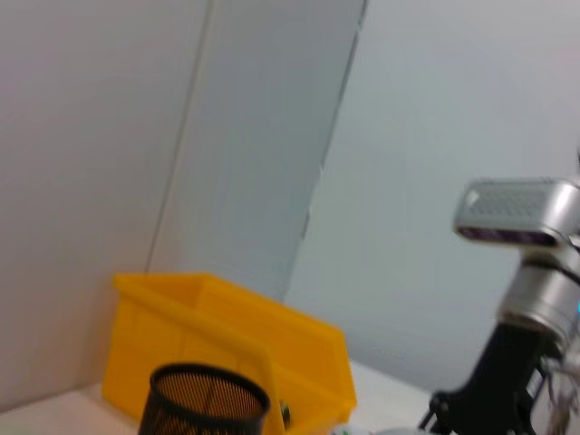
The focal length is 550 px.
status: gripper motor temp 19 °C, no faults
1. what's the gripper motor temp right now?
19 °C
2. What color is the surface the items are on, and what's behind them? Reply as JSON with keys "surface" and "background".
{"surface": "white", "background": "plain pale panels"}
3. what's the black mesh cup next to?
the yellow bin
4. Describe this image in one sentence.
A tilted, slightly blurry view of a yellow plastic bin and a black mesh cup on a white surface, with a silver and black device on the right and pale panels behind.
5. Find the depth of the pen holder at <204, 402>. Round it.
Depth: 41 cm.
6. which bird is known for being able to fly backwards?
the hummingbird
